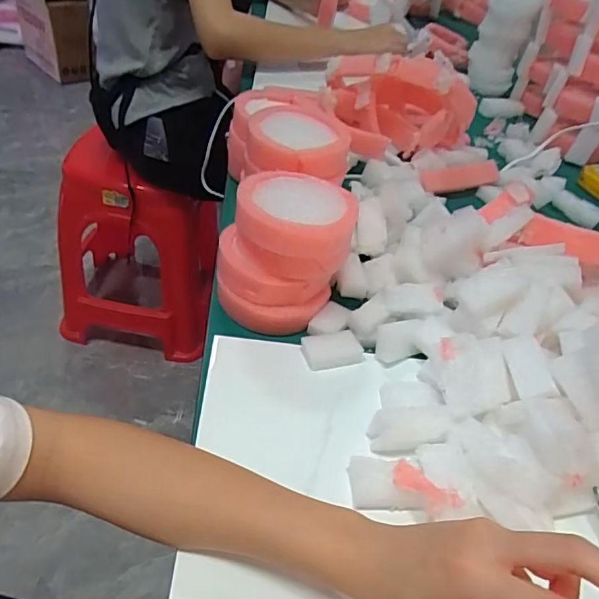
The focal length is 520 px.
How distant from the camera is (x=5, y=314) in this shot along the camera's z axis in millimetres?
1389

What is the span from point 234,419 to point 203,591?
0.136 meters

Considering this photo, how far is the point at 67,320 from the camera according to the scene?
4.322ft

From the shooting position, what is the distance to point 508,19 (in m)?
0.943

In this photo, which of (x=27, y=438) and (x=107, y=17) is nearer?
(x=27, y=438)

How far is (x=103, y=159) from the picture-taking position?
3.702 feet

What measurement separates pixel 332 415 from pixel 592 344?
0.191 m

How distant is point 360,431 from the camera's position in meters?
0.386

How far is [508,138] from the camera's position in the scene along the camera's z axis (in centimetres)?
81.6

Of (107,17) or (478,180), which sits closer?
(478,180)

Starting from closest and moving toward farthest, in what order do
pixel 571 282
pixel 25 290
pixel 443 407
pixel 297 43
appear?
pixel 443 407
pixel 571 282
pixel 297 43
pixel 25 290

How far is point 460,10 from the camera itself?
1331 millimetres

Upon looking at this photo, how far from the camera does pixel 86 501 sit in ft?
0.981

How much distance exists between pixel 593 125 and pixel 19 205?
5.530ft

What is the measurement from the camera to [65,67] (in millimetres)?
2415

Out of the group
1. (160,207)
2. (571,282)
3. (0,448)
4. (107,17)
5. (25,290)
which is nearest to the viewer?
(0,448)

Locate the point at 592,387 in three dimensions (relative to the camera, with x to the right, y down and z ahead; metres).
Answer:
(0.204, 0.063, 0.360)

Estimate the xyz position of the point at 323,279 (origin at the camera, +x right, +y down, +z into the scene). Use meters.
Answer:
(0.021, -0.015, 0.451)

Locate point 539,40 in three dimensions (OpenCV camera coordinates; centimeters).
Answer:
(39.4, -41.7, 90.8)

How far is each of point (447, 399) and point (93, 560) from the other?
88.0cm

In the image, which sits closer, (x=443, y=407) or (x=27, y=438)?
(x=27, y=438)

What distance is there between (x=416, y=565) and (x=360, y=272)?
0.333 metres

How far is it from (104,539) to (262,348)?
2.529ft
